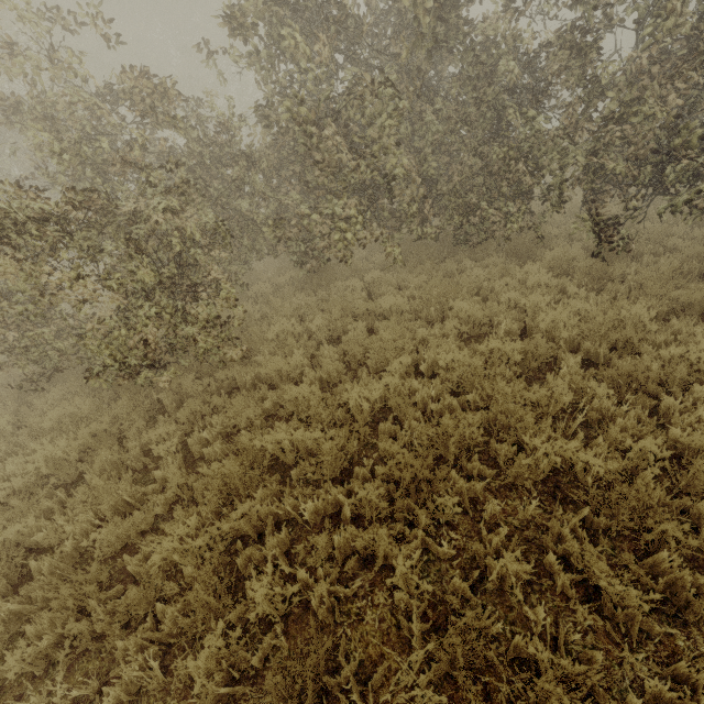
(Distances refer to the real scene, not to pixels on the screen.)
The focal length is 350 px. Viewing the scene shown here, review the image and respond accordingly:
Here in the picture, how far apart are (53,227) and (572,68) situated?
27.3 feet

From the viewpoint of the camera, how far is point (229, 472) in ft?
13.8

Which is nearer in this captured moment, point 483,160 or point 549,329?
point 549,329

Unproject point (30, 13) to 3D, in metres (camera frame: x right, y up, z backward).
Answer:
(-4.80, 5.04, -5.25)

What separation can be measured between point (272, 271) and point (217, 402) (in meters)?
5.50

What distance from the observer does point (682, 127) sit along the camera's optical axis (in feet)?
16.9

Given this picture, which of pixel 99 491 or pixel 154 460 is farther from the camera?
pixel 154 460

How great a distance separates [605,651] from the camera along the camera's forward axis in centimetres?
290

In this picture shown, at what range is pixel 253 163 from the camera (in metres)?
7.16

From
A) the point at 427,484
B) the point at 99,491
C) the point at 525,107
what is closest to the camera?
the point at 427,484

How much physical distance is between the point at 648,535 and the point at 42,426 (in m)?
8.59

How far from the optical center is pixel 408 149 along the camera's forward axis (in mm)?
8594

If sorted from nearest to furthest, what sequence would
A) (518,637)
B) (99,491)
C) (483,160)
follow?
(518,637) → (99,491) → (483,160)

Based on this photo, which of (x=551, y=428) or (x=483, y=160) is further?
(x=483, y=160)

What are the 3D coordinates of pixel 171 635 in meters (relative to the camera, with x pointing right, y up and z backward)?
(-1.76, -2.75, -3.41)

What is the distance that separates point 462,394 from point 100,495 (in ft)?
17.1

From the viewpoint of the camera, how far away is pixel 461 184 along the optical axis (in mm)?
8586

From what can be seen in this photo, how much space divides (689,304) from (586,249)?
287cm

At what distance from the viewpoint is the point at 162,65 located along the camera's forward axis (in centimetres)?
2191

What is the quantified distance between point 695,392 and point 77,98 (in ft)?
30.3

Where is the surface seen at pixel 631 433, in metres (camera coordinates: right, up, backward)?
(3.45, -1.01, -4.34)

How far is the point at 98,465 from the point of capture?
496cm

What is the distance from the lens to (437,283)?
7.61 metres
